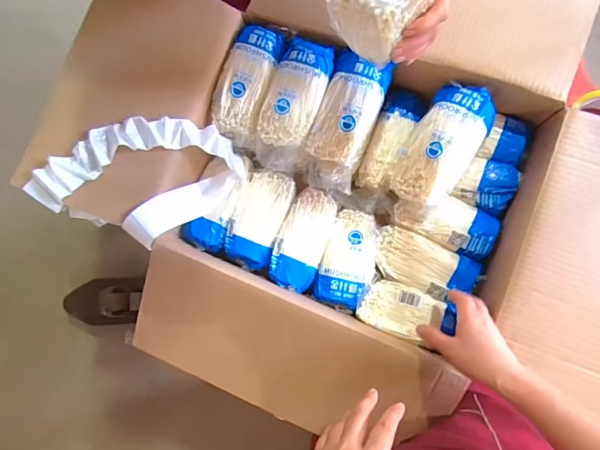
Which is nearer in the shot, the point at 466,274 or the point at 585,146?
the point at 585,146

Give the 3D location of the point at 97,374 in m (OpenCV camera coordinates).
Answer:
(-0.733, 0.541, 1.439)

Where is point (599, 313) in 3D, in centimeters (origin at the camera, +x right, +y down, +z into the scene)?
(37.2, 10.9, 49.4)

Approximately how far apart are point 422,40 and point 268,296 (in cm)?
36.2

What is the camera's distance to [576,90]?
26.90 inches

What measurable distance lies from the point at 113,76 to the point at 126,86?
0.02m

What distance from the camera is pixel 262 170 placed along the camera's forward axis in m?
0.66

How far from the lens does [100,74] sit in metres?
0.55

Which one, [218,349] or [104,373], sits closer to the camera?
[218,349]

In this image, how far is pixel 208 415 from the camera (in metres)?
1.35

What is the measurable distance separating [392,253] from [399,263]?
0.02m

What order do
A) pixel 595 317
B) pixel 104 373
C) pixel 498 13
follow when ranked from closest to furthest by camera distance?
1. pixel 595 317
2. pixel 498 13
3. pixel 104 373

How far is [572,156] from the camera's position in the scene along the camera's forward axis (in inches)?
20.14

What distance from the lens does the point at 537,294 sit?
0.50m

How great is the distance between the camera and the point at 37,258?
4.537ft

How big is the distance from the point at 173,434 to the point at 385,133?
1257 millimetres

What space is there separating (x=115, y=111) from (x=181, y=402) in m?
1.11

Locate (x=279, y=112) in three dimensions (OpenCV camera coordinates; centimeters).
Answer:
(-2.9, -16.2, 57.7)

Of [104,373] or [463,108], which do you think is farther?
[104,373]

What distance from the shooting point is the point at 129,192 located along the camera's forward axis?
58.8cm

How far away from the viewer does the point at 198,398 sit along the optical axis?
136.0 centimetres

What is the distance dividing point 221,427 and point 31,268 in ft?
2.82

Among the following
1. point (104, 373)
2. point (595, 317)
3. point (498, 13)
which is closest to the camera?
point (595, 317)
